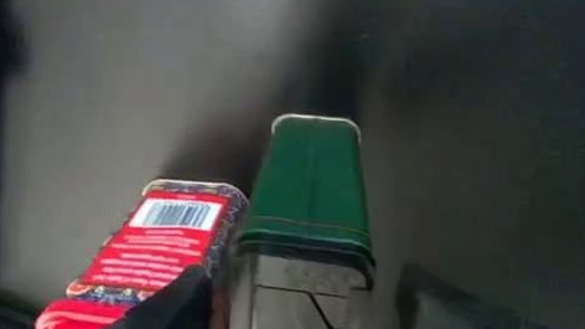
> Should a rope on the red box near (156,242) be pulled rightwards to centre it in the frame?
Yes
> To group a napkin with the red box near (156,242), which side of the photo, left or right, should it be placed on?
Left
